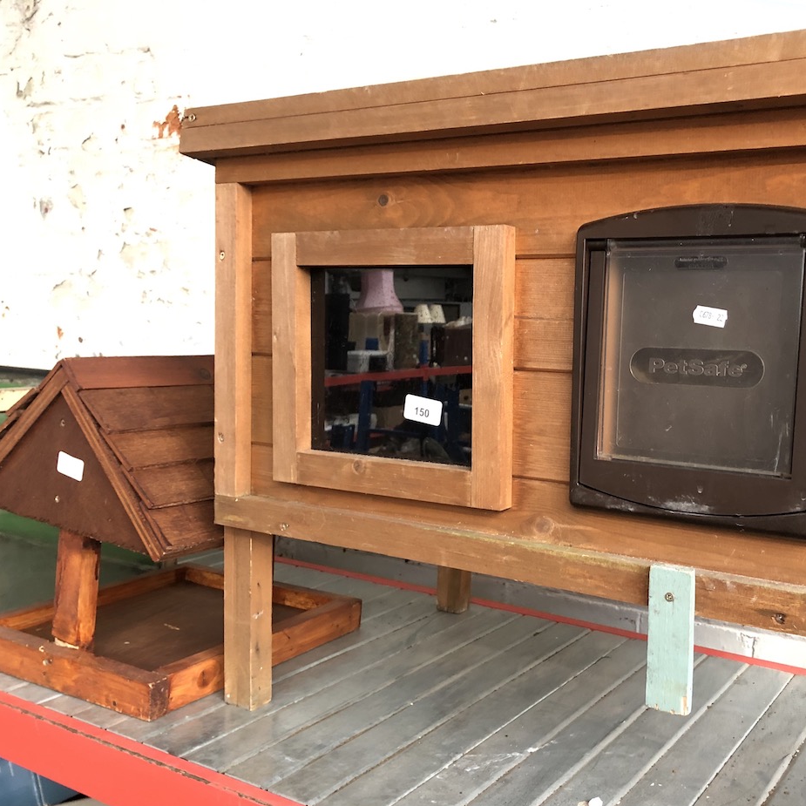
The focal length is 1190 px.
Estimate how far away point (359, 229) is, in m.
0.985
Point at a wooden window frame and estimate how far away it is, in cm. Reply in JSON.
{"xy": [483, 363], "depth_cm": 93.0}
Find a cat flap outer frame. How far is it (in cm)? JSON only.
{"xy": [710, 365], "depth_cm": 85.4}
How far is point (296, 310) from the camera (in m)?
1.015
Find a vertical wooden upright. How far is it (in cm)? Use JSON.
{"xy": [235, 455], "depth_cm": 106.3}
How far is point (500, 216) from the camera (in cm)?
93.2
